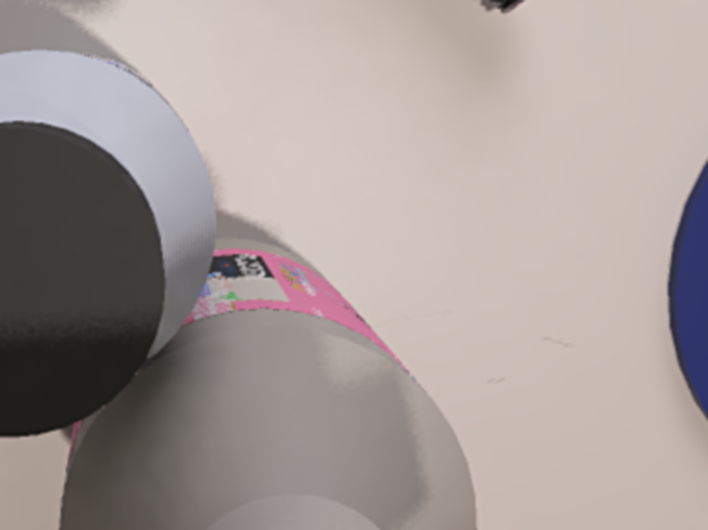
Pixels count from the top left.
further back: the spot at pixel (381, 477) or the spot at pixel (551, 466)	The spot at pixel (551, 466)
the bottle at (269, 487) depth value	15 cm
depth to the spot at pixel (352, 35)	25 cm
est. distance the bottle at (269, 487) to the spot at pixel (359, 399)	2 cm
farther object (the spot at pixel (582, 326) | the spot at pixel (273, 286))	The spot at pixel (582, 326)
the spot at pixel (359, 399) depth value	17 cm
